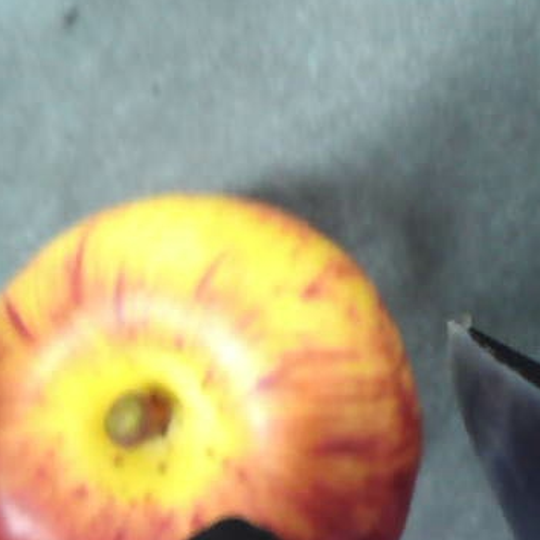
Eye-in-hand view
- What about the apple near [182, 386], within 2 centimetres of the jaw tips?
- no
